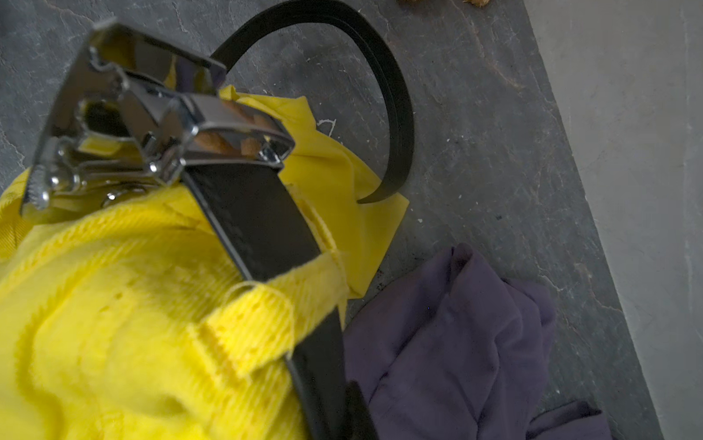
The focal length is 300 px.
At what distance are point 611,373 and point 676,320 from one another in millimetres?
104

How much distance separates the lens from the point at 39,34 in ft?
0.87

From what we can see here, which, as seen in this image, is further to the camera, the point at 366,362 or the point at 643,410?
the point at 643,410

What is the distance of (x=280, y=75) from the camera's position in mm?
341

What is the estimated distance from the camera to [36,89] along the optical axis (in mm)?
256

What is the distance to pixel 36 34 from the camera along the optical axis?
0.863 ft

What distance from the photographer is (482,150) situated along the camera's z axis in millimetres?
424

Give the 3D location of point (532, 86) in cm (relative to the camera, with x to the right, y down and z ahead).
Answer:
(27.4, -18.9, 47.7)

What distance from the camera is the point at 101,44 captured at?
61mm

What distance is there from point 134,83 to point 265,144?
0.03 meters

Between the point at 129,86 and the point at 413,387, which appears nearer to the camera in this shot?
the point at 129,86

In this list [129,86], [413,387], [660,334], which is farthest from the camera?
[660,334]

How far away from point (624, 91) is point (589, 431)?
1.348 feet

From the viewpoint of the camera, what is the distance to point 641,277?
1.493 feet

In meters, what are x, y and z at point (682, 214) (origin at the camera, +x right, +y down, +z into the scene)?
(0.416, -0.006, 0.409)

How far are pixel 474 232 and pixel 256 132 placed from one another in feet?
1.22

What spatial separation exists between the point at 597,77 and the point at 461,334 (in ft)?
1.31

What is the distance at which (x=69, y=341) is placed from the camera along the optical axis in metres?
0.07

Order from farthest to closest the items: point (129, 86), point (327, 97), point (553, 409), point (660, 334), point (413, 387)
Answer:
point (660, 334)
point (553, 409)
point (327, 97)
point (413, 387)
point (129, 86)

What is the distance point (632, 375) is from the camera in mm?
454

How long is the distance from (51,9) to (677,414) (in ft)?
2.94

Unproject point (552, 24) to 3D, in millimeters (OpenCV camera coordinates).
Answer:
(308, -281, 488)
